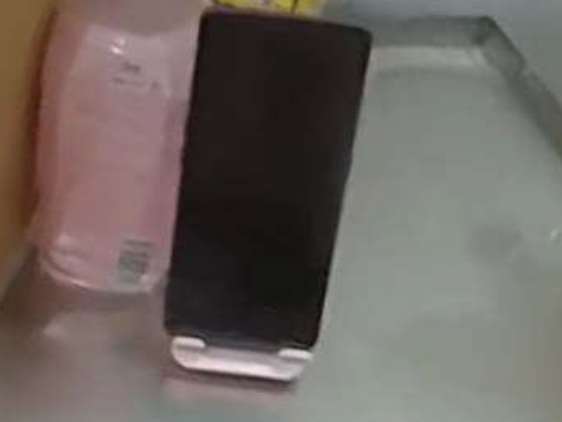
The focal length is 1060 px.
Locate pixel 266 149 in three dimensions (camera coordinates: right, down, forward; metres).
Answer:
(-0.007, -0.028, 0.483)

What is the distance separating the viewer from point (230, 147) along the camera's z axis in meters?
0.482

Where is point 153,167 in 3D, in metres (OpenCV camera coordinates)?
(-0.060, -0.021, 0.499)

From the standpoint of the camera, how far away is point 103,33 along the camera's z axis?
476mm

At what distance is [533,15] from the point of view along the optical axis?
0.841m

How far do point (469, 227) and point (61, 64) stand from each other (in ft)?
0.934

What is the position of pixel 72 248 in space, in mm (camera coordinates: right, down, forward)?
(-106, 19, 531)

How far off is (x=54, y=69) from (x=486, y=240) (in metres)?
0.292

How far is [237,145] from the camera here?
0.482 meters

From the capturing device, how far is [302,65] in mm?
469

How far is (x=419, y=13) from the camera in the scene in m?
0.826

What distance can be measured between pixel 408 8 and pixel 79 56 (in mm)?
403

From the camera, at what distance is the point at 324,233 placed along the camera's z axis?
497mm

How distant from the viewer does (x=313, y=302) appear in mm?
511

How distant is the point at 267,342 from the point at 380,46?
38.3cm

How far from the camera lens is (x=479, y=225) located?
25.79 inches
